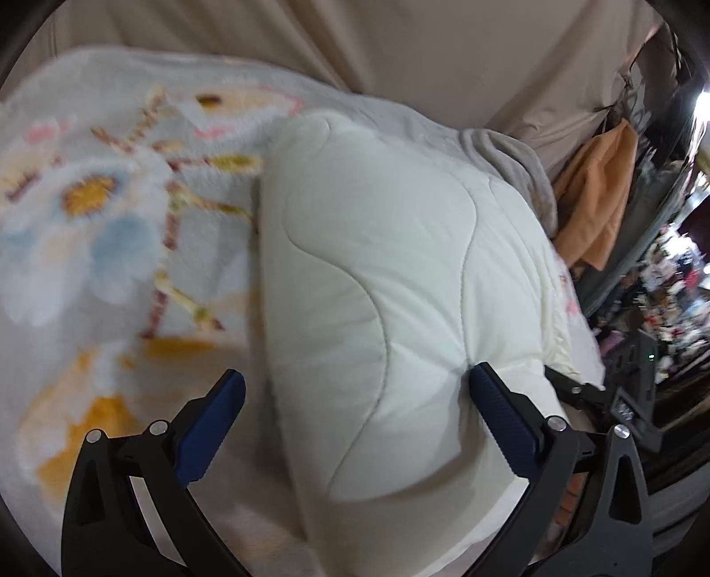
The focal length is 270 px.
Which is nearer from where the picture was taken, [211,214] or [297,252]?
[297,252]

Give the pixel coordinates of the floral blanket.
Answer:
(102,231)

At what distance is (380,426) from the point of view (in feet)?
0.290

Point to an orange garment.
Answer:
[595,200]

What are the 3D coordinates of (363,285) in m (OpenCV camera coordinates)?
(0.003, -0.001, 0.106)

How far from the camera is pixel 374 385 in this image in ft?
0.304

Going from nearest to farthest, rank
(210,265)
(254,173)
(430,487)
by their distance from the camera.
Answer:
(430,487) → (210,265) → (254,173)

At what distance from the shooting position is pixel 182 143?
20.2cm

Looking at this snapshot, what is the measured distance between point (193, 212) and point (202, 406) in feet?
0.548

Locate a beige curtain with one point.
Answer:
[400, 53]

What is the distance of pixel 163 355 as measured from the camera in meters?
0.127

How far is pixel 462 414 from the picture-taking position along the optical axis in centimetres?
9.8

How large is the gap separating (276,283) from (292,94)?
0.315 m

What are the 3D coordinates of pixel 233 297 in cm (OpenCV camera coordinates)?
(-8.1, 0.6, 16.8)

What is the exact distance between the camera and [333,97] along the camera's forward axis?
1.146 feet

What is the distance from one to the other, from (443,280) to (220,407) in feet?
0.339

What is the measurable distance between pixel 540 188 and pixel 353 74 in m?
0.483

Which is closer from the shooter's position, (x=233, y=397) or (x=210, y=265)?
(x=233, y=397)

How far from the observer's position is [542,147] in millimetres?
474

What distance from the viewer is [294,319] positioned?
115mm
